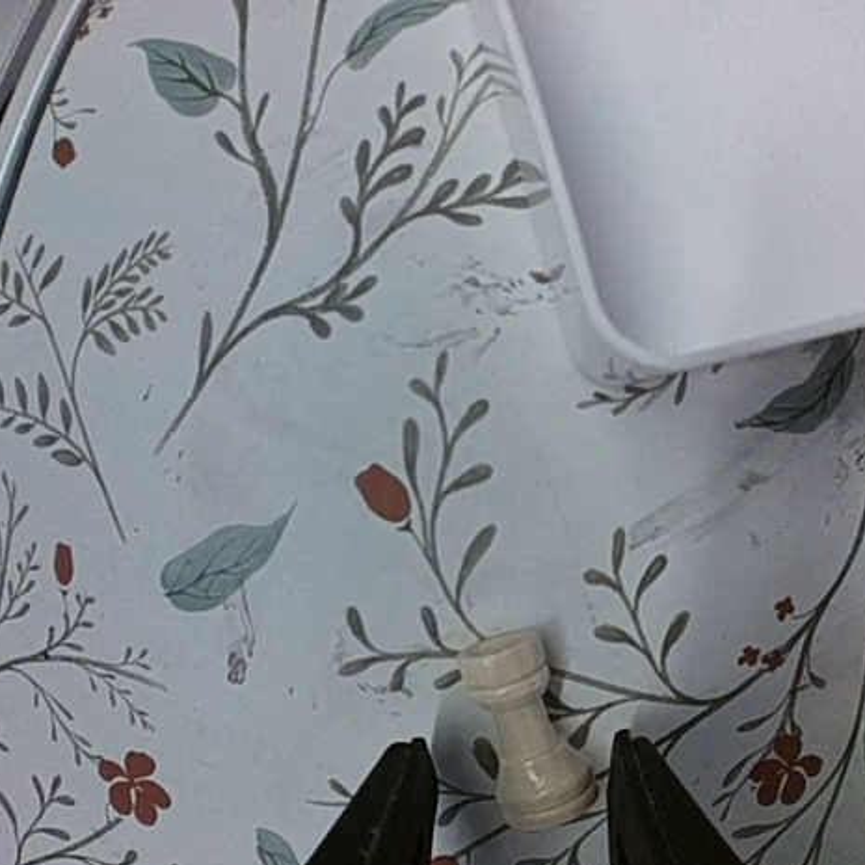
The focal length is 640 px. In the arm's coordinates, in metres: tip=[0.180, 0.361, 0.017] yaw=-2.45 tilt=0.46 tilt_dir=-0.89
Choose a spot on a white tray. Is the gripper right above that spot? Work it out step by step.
White tray: at (743, 144)
Going straight down, the gripper lands at: (517, 751)
Gap right in the image ≈ 0.044 m
Gap up in the image ≈ 0.105 m
Image right, in the arm's axes = (cos(yaw), sin(yaw)) = (cos(-2.45), sin(-2.45)) = (-0.770, -0.638)
Image up, in the arm's axes = (-sin(yaw), cos(yaw)) = (0.638, -0.770)
Move = gap right × image right + gap up × image up = 0.044 × (-0.770, -0.638) + 0.105 × (0.638, -0.770) = (0.033, -0.109) m
Goal = tip + move = (0.180, 0.361) + (0.033, -0.109) = (0.213, 0.252) m
Distance to move = √(0.033² + (-0.109)²) = 0.114 m
Lined up (within 0.02 m)? 0.114 ≥ 0.02, so no
